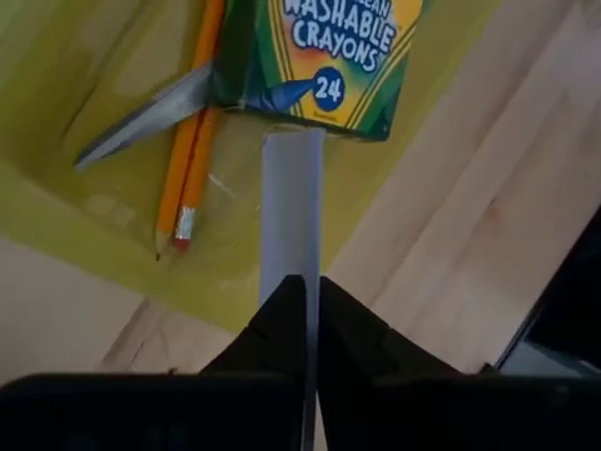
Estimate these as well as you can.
What depth does the camera see the yellow-green crayon box located at x=323, y=51 at? Measure in mm. Roughly is fine. Digits only.
150

Give me the range from the camera to point x=432, y=78. Measure in mm. Roughly is fine. Digits only.
237

Please determine how far apart point x=89, y=259 and the yellow-green crayon box located at x=323, y=51 are. Measure in mm. Roughly is fine. Digits only.
121

What depth does the camera see the orange pencil located at x=192, y=139 at? Measure in mm. Roughly is fine. Digits only.
165

Which is closer to where the photo was taken from, point x=371, y=206 or the scissors blade located at x=139, y=120?
scissors blade located at x=139, y=120

how far away is point x=89, y=259 from the camera in this shot
Measure in mm. Roughly is fine. Digits only.
157

Report the depth difference of point x=89, y=213 with respect to point x=35, y=30. Measure in mm. Roughly is fine. Digits only.
25

